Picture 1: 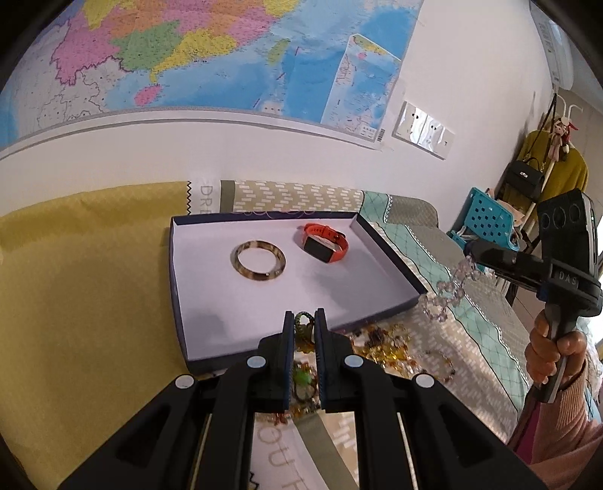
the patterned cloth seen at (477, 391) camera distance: 8in
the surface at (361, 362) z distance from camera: 3in
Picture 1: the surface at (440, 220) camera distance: 30in
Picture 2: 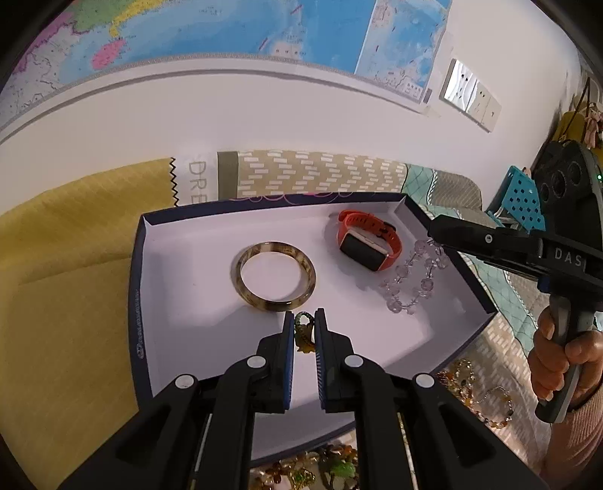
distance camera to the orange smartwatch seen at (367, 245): 8in
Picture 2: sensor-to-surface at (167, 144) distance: 8in
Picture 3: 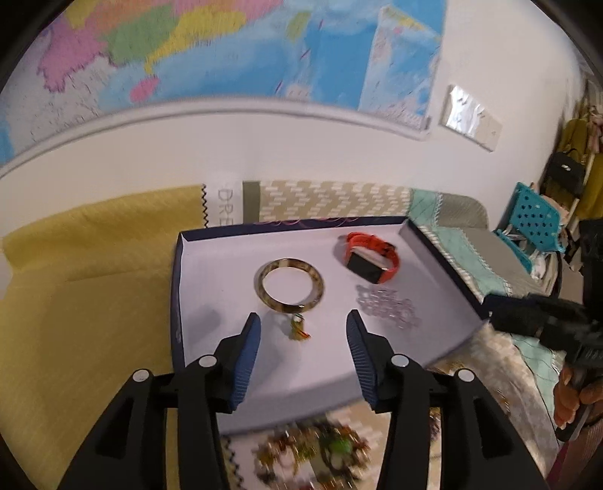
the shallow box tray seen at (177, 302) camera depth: 6in
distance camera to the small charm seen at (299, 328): 7in
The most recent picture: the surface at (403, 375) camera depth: 3in
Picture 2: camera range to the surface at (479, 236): 4in
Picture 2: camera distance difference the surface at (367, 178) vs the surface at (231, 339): 7in
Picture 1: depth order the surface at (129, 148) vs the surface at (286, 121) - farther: The surface at (286, 121)
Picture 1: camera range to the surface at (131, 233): 10in
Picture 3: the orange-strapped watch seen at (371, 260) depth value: 9in
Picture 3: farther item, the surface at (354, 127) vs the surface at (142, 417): The surface at (354, 127)
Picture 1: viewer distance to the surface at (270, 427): 6in
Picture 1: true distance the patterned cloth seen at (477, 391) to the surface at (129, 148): 23in
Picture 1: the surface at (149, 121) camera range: 9in
